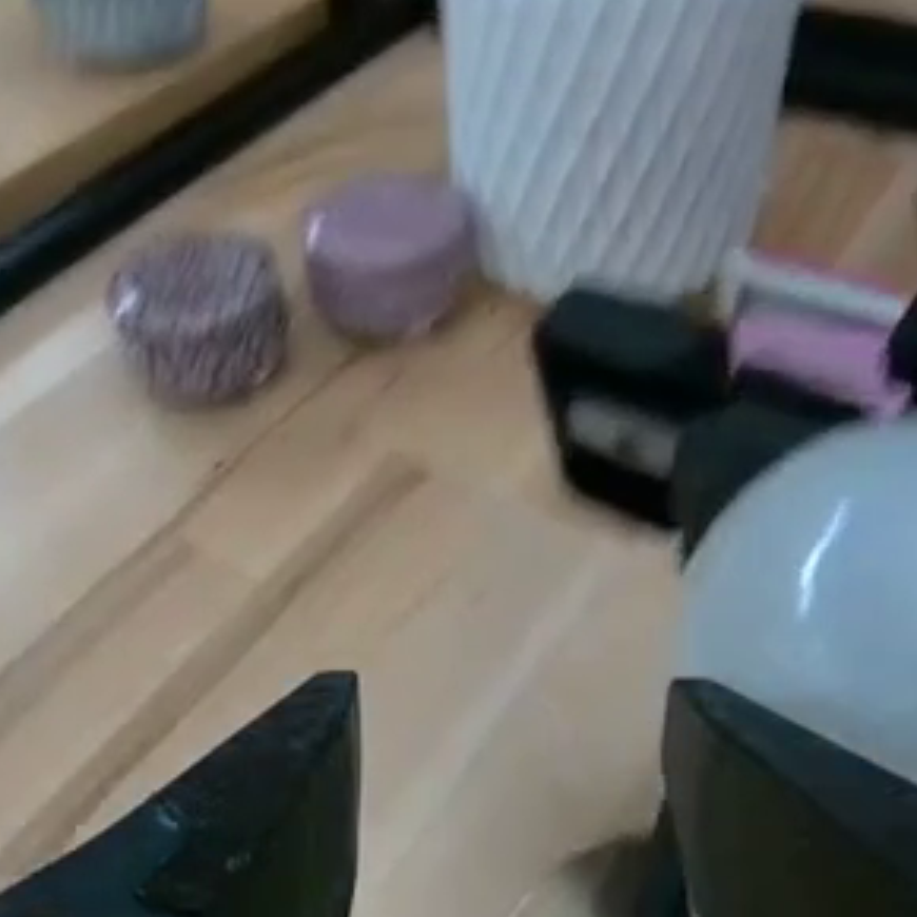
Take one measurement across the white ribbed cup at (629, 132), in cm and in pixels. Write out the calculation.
Real span ≈ 11.1 cm
Edges: (450, 132), (773, 132)
Span in the image = 773 - 450 = 323 px
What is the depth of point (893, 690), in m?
0.099
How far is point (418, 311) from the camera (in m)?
0.373
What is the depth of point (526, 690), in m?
0.284
